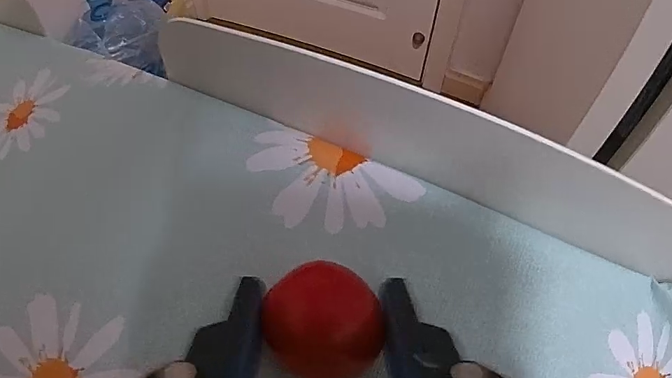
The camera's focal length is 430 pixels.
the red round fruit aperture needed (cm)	2.9
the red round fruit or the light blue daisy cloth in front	red round fruit
